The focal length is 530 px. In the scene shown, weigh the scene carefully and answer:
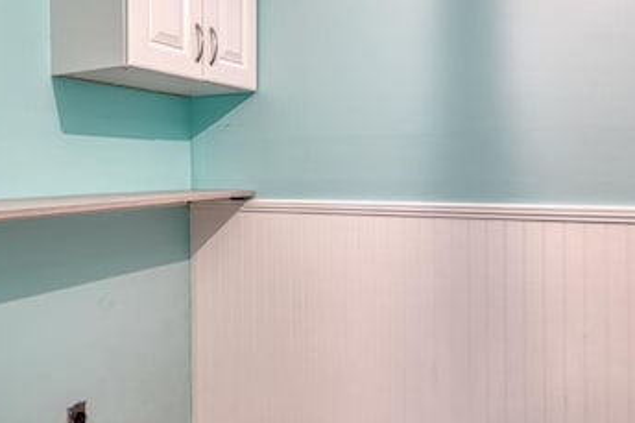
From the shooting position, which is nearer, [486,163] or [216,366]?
[486,163]

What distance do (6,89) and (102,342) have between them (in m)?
0.86

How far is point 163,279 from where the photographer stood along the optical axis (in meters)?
2.00

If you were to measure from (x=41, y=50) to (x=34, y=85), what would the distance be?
0.11 metres

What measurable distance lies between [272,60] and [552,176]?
1.02 metres

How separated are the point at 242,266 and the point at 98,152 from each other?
0.66m

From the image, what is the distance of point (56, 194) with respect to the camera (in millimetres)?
1578

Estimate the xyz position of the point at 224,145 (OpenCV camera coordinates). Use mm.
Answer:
(-364, -263, 2029)

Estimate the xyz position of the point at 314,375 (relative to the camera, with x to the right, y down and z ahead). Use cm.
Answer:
(-1, 57, 190)

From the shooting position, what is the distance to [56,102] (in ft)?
5.15

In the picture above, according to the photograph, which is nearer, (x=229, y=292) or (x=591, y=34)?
(x=591, y=34)

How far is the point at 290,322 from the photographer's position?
192cm

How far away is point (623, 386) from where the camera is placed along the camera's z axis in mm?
1464

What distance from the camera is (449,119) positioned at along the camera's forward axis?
1625mm

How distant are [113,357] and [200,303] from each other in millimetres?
399

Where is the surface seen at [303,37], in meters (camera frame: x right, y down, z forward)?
(-0.05, -0.62, 1.83)

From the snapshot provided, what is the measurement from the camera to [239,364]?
6.70ft

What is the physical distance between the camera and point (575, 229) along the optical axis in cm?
149

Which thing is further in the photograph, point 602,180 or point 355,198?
point 355,198

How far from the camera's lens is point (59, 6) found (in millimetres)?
1497

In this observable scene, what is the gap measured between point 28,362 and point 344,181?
1.10m
